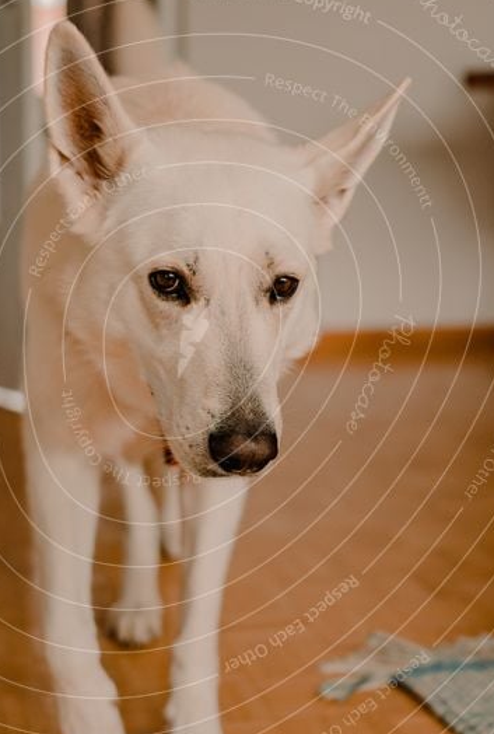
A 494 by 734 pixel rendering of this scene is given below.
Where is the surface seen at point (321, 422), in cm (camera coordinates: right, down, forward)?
(23, 17, 391)

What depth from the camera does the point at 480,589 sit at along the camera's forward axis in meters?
2.47

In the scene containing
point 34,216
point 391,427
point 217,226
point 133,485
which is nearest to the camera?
point 217,226

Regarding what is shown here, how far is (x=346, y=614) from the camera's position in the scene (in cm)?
236

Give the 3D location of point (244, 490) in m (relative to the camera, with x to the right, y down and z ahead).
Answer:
(0.00, 0.17, 1.79)

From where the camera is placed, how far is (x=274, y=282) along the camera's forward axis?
1.60 meters

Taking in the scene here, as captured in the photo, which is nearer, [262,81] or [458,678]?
[458,678]

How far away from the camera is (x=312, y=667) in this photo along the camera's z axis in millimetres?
2128

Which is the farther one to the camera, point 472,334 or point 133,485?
point 472,334

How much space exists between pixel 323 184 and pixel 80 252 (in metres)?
0.34

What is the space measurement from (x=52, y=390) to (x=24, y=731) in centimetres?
56

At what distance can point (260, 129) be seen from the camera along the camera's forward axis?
75.0 inches

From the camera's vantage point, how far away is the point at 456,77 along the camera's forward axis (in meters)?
5.00

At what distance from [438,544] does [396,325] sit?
2391 millimetres

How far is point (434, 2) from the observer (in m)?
4.97

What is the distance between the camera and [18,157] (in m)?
3.96

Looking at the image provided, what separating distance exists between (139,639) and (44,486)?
22.5 inches

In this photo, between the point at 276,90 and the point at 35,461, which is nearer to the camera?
the point at 35,461

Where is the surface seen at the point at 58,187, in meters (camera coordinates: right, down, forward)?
(-0.24, -0.23, 1.64)

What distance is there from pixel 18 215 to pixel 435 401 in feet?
4.78

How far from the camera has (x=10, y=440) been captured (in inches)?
143

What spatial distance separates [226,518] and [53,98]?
2.04 ft

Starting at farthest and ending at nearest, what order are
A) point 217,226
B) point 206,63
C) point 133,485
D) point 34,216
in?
point 206,63 > point 133,485 > point 34,216 > point 217,226
